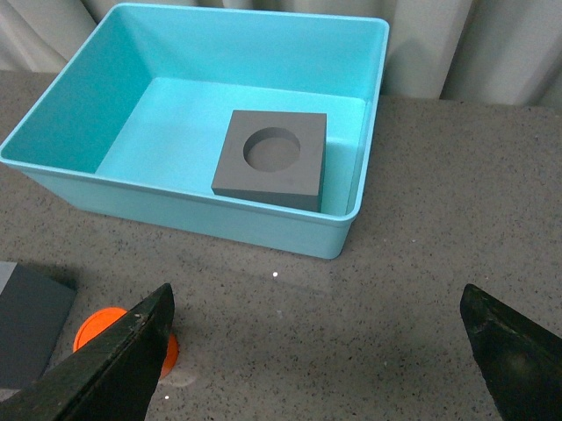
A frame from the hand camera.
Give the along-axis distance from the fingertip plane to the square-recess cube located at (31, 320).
Around 13 cm forward.

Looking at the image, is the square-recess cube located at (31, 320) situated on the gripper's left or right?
Left, that's it.

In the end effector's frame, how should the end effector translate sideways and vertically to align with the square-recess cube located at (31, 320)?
It's 22 cm left and 15 cm down in the gripper's frame.

